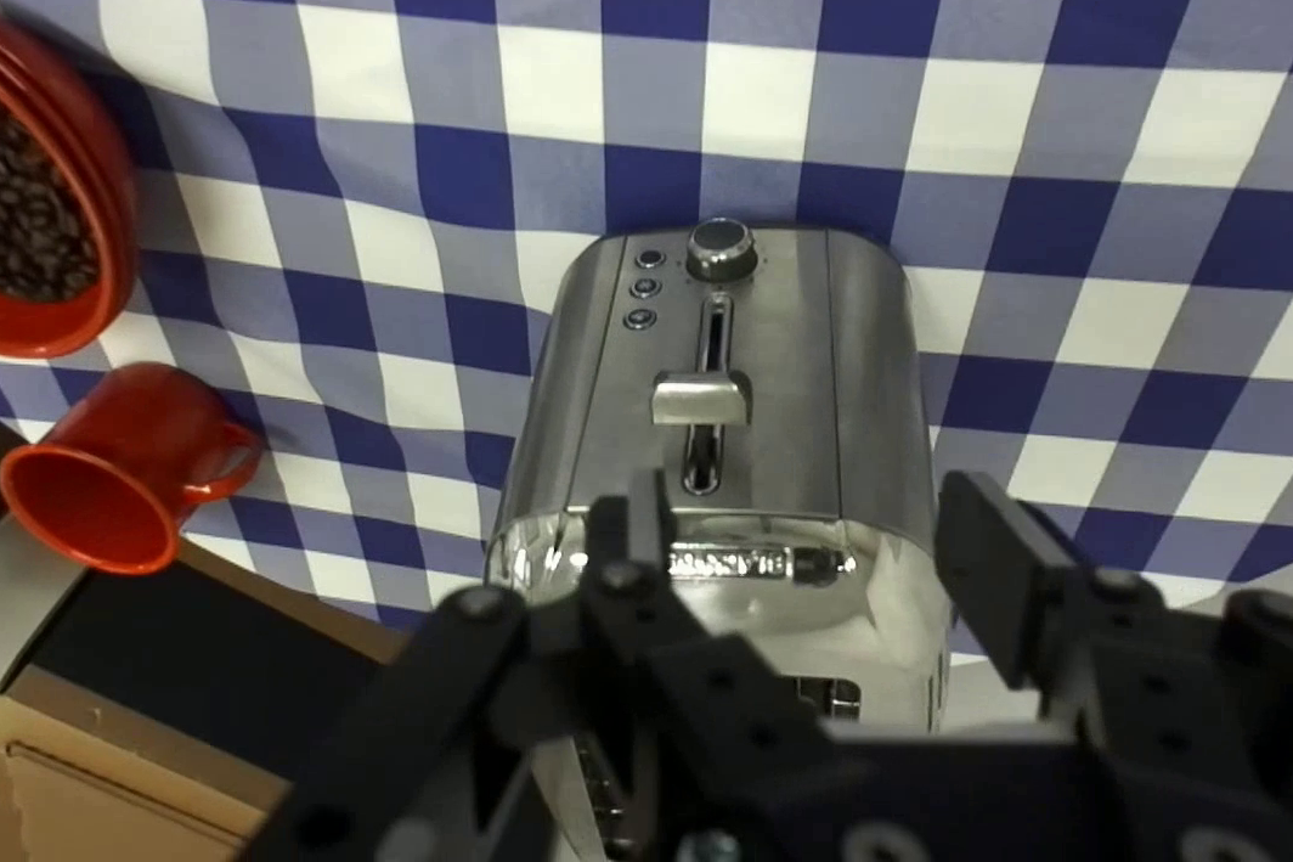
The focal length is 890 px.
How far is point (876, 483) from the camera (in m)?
0.259
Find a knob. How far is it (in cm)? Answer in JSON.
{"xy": [721, 252], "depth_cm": 31.7}
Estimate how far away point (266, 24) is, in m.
0.358
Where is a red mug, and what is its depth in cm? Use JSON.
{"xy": [151, 411], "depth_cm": 46.0}
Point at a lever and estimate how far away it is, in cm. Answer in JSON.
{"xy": [701, 401], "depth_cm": 25.7}
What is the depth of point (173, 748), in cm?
80.3
